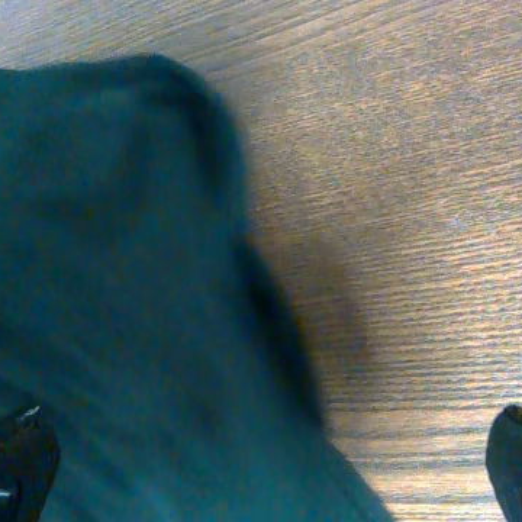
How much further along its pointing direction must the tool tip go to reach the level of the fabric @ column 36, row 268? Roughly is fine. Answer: Roughly 5 in ahead of the tips.
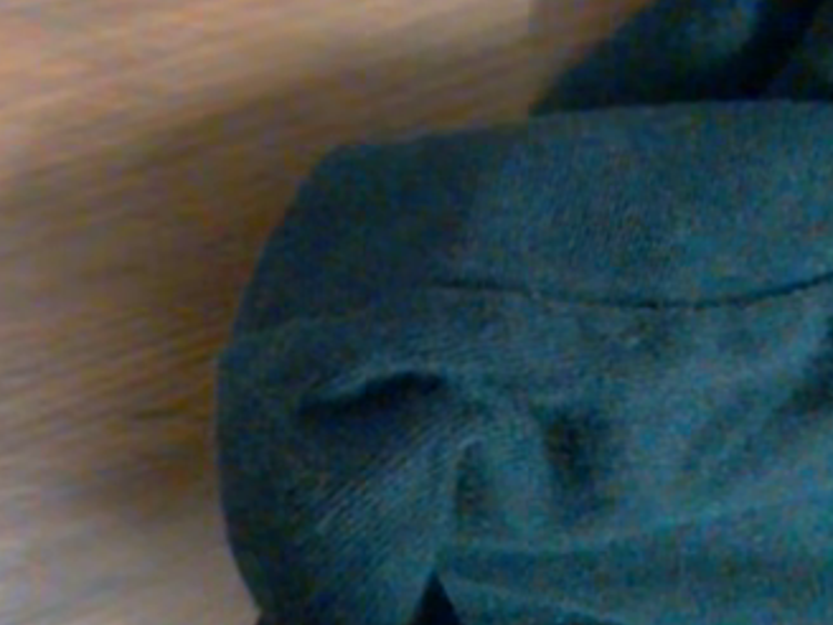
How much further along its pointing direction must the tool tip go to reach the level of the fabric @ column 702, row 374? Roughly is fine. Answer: Roughly 1 in ahead of the tips.
